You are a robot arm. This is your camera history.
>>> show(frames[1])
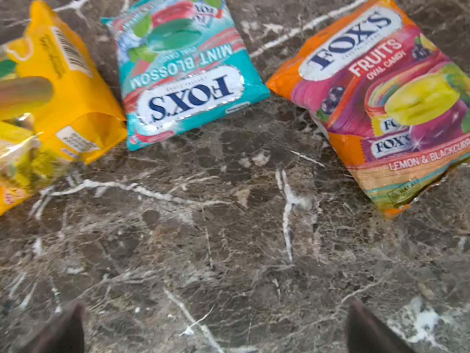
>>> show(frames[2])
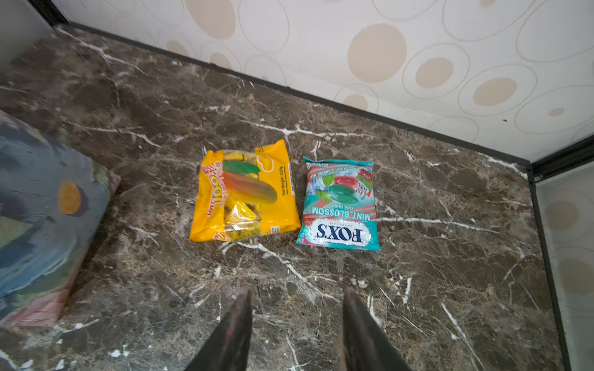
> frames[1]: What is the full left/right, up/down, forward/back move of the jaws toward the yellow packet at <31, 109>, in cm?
left: 14.6 cm; up: 2.0 cm; forward: 16.1 cm
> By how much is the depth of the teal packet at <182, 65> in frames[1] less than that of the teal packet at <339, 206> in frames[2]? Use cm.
7.7 cm
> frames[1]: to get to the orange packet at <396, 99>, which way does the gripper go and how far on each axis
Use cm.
right: 13.5 cm; up: 3.3 cm; forward: 13.9 cm
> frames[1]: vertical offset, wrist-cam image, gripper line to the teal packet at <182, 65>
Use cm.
up: 4.6 cm
